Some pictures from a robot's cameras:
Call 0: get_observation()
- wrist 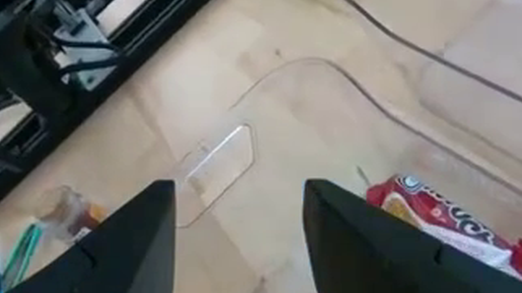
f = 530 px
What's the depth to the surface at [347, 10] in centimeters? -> 43.7 centimeters or so.
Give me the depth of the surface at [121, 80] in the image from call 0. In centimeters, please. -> 54.8 centimeters.
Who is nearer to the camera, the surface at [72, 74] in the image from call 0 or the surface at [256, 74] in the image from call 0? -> The surface at [256, 74] in the image from call 0 is closer to the camera.
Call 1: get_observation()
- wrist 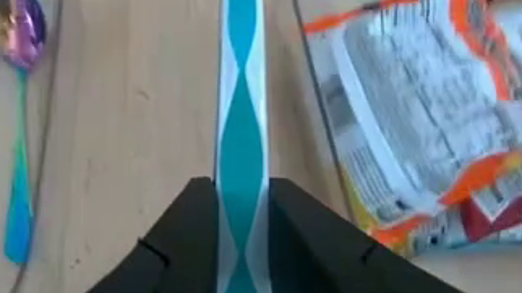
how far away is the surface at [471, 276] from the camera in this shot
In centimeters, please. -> The depth is 31.8 centimeters.
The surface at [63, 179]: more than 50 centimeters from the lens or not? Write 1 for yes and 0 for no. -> 0
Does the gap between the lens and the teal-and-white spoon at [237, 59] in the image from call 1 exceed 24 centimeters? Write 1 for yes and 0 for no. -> 0
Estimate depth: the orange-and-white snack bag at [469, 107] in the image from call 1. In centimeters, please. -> About 25.3 centimeters.
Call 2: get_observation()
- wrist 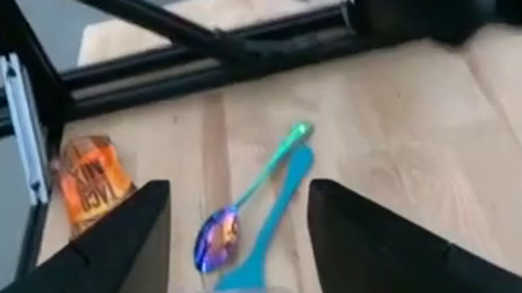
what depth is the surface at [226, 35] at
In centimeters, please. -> Its depth is about 53.0 centimeters.
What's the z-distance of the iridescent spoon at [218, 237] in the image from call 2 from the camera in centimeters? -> Maybe 43.3 centimeters.
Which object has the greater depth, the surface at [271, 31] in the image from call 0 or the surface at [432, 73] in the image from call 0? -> That's the surface at [271, 31] in the image from call 0.
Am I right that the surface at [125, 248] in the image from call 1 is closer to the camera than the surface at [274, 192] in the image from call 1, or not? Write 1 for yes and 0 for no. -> 0
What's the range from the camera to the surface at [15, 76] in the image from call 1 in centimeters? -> Maybe 32.2 centimeters.
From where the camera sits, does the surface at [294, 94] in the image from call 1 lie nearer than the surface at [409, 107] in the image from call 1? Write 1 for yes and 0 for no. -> 0
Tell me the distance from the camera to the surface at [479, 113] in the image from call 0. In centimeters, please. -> Somewhere near 32.7 centimeters.
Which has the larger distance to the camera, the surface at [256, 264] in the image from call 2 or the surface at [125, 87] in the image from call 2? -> Probably the surface at [125, 87] in the image from call 2.
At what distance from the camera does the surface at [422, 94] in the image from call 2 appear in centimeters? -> 50.8 centimeters.
